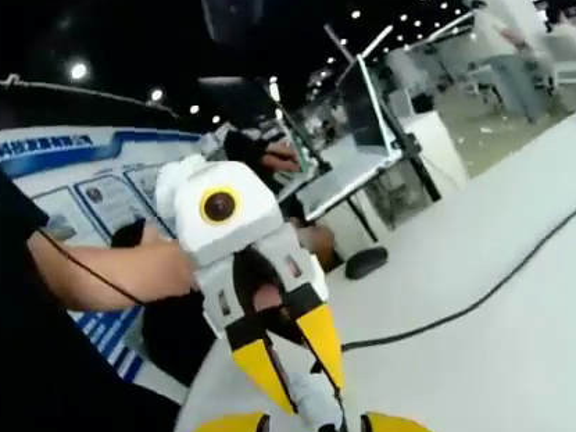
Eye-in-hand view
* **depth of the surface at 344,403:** 1.0 ft
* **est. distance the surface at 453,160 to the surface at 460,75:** 11.5 ft
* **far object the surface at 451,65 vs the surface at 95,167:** The surface at 451,65
